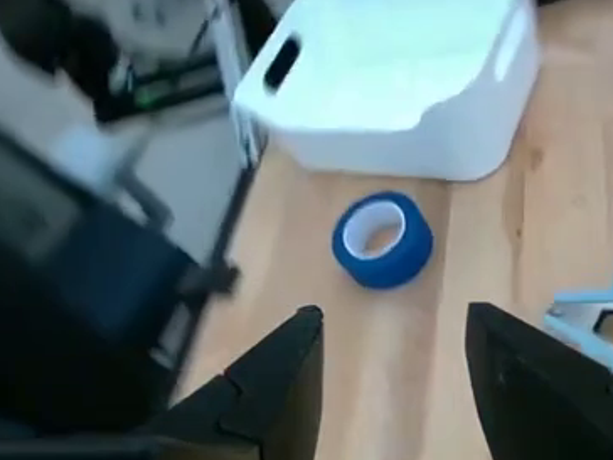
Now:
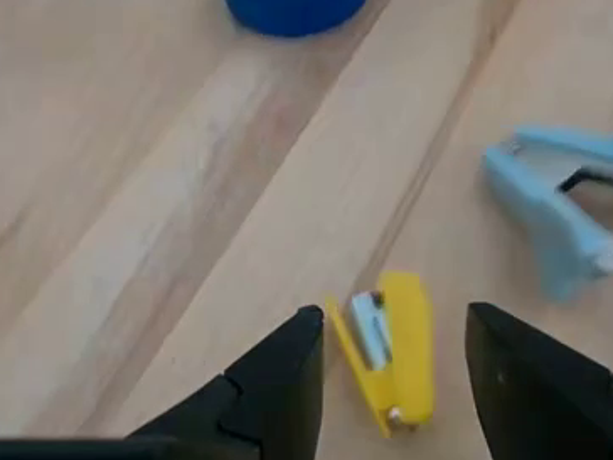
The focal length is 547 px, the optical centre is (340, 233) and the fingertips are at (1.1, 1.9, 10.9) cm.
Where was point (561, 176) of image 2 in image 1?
[592, 320]
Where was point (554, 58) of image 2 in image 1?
[561, 233]
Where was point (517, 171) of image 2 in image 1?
[566, 325]
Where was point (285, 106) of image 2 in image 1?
[418, 331]
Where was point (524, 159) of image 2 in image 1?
[567, 316]
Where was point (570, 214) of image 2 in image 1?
[603, 347]
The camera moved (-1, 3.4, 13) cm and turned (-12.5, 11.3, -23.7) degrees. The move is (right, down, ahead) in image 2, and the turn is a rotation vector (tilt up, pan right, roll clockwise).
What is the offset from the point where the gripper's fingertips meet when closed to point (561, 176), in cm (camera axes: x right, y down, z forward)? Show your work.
Match in image 1: (592, 320)
Lens distortion: small
Without the rotation = (592, 320) rotated by (12.5, -11.3, 23.7) degrees = (441, 266)
Shift in x = 441 - 561 = -120 px
Pixels from centre = 441 - 340 = 101 px
Depth = (focal length * move right - pixels from centre * move ahead) / shift = (547 * (-1) - 101 * 13) / (-120) = (-547 - 1313) / (-120) = -1860 / (-120) = 15.5 cm
Right of the camera = (x - centre x) * depth / focal length = (561 - 340) * 15.5 / 547 = 6.3 cm
Down from the camera = (y - centre y) * depth / focal length = (176 - 233) * 15.5 / 547 = -1.6 cm
Offset = (right, down, depth) - fingertips = (6.3, -1.6, 15.5) - (1.1, 1.9, 10.9) = (5.2, -3.5, 4.6) cm
Would the fingertips close on that exact spot? no
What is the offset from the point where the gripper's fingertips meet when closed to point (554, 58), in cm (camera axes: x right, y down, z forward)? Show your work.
Match in image 1: (561, 233)
Lens distortion: small
Without the rotation = (561, 233) rotated by (12.5, -11.3, 23.7) degrees = (453, 182)
Shift in y = 182 - 58 = 124 px
Pixels from centre = 182 - 233 = -51 px
Depth = (focal length * move down - pixels from centre * move ahead) / shift = (547 * 3.4 - (-51) * 13) / 124 = (1859.8 - (-663)) / 124 = 2522.8 / 124 = 20.3 cm
Right of the camera = (x - centre x) * depth / focal length = (554 - 340) * 20.3 / 547 = 7.9 cm
Down from the camera = (y - centre y) * depth / focal length = (58 - 233) * 20.3 / 547 = -6.5 cm
Offset = (right, down, depth) - fingertips = (7.9, -6.5, 20.3) - (1.1, 1.9, 10.9) = (6.8, -8.4, 9.4) cm
Would the fingertips close on that exact spot? no
